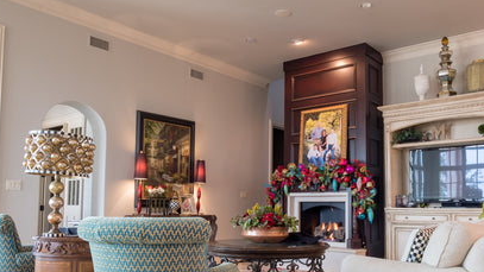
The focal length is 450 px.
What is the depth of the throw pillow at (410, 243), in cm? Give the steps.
Endpoints: (415, 228), (403, 261)
Physical size ≈ 21.5 cm
Size in the image = √((415 - 403)² + (261 - 228)²) = 35 px
Depth = focal length × physical size / size in the image = 450 × 21.5 / 35 = 276.4 cm
